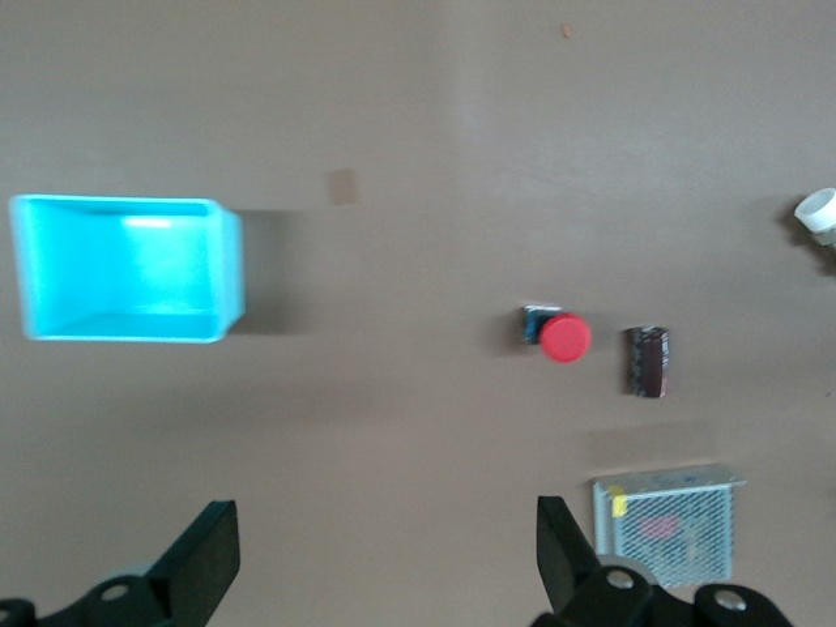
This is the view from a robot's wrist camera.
**Question:** Rotating the image by a half turn, which half holds the red cap located at 564,336, left or right?
[a] right
[b] left
**Answer:** [b]

**Question:** With respect to the red cap located at 564,336, does a rightward slide of the gripper in the camera image move it toward it or away from it?
[a] toward it
[b] away from it
**Answer:** [a]

**Question:** If this photo were cropped to just its left half, would most of the box located at 111,268 survive the crop?
[a] yes
[b] no
**Answer:** [a]

